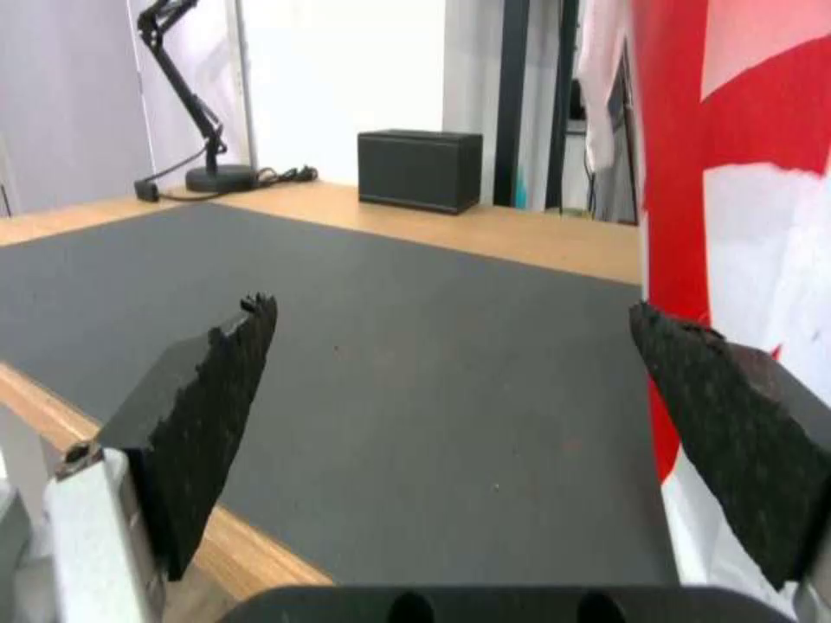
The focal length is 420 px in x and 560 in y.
[request] Determine the length of the black rectangular box. (Unit: millimeters)
[reply] 226 millimetres or so.
[request] Please report the distance between the lens and the black rectangular box. (Unit: millimeters)
[reply] 744 millimetres, roughly.
